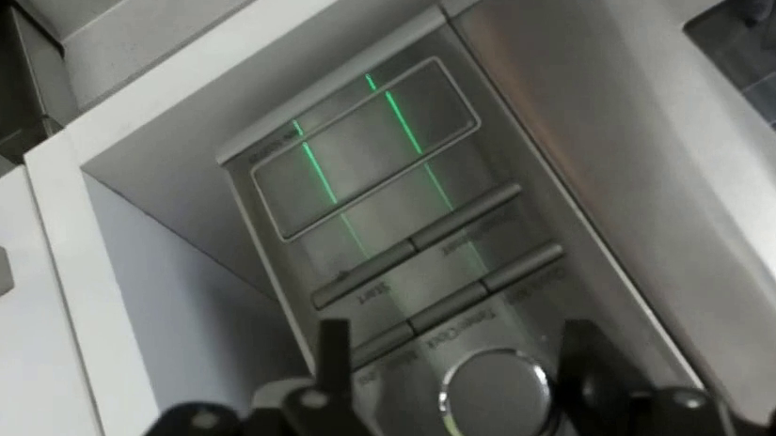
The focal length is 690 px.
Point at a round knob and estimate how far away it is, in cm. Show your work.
Location: (497, 403)
Edge pixels: (443, 420), (551, 394)
Apparent size = sqrt((551 - 443)^2 + (420 - 394)^2) = 111 px
Real size: about 2.6 cm
Distance from the camera = focal length * real size / apparent size = 690 * 2.6 / 111 = 16.2 cm
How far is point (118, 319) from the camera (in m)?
0.21
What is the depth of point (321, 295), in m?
0.20
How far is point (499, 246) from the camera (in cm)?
19.0
